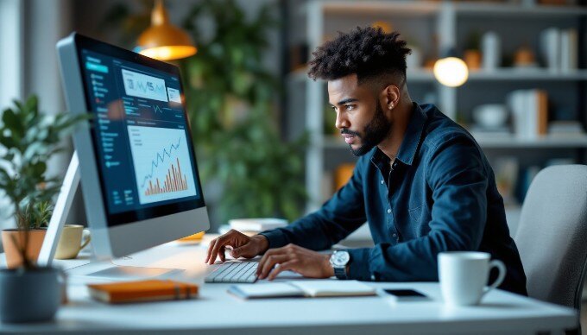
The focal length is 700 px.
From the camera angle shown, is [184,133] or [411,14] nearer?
[184,133]

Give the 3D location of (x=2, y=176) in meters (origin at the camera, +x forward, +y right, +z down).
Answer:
(1.09, -0.45, 0.01)

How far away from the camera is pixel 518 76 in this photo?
4.57 meters

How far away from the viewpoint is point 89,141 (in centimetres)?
124

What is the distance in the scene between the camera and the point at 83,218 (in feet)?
14.2

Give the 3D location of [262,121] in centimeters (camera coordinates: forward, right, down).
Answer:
(436, -19, -29)

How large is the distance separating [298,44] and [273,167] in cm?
91

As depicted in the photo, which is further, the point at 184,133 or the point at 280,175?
the point at 280,175

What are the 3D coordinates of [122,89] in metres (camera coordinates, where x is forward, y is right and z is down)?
(1.40, -0.34, -0.16)

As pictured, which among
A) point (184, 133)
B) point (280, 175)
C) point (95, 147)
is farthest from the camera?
point (280, 175)

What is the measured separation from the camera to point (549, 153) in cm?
489

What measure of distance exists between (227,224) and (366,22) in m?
1.62

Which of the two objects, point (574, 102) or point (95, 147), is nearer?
point (95, 147)

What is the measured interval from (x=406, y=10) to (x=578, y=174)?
2965 millimetres

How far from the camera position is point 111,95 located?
1.35 m

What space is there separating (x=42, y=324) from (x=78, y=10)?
390 centimetres

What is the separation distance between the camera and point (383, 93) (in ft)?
6.06

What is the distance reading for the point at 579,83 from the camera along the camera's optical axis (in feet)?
16.0

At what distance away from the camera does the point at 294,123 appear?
486 cm

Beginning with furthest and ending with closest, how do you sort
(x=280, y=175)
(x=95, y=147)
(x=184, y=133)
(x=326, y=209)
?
(x=280, y=175), (x=326, y=209), (x=184, y=133), (x=95, y=147)

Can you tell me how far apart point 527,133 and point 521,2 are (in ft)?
2.92

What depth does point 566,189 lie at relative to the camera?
5.80 ft

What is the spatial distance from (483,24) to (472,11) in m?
0.30
